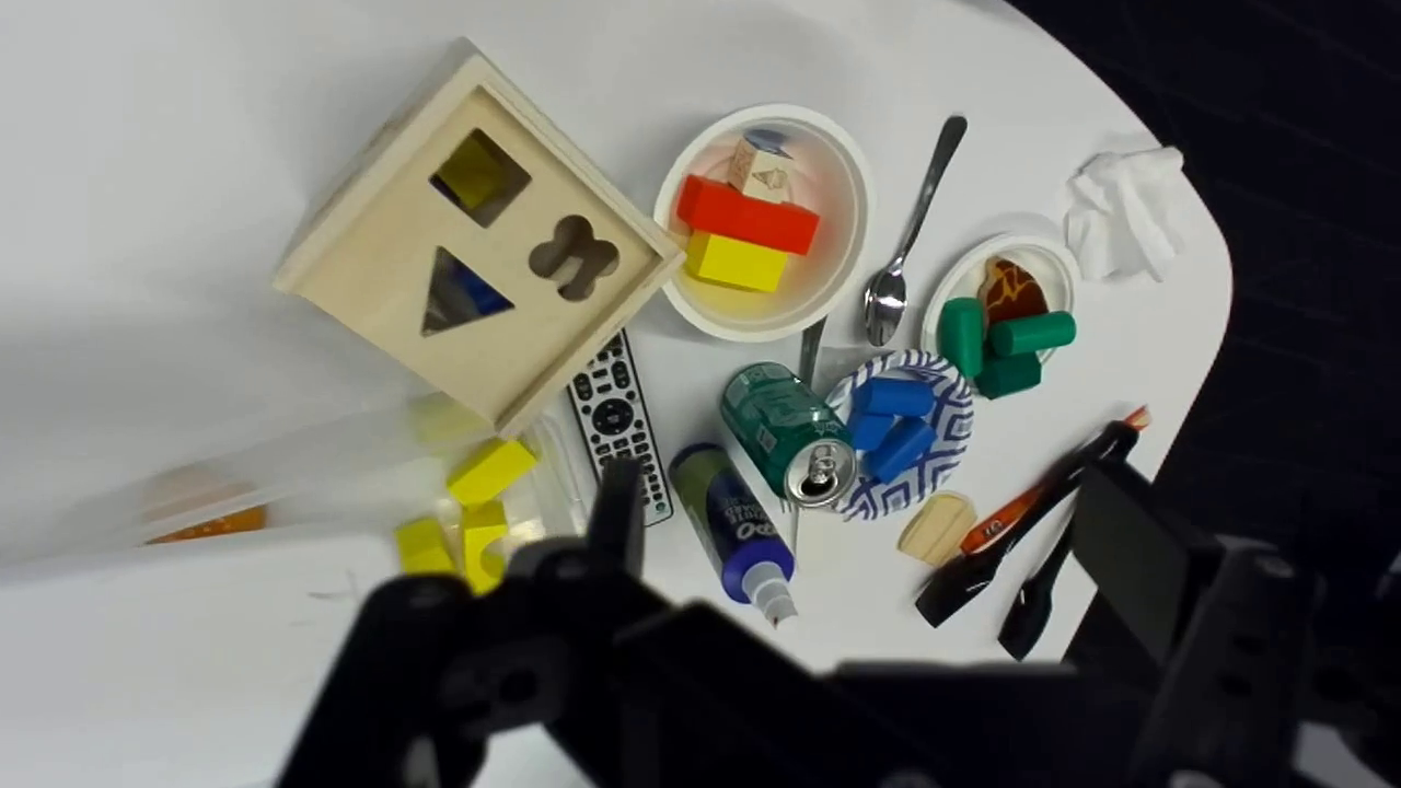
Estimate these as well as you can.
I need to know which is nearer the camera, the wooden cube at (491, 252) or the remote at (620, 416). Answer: wooden cube
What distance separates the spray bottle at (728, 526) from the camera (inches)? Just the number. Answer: 21.1
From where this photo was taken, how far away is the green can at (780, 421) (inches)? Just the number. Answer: 21.2
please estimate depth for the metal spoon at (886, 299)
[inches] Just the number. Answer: 23.8
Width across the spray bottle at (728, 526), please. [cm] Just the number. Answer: 4.7
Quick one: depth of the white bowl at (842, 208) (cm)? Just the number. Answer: 53.6
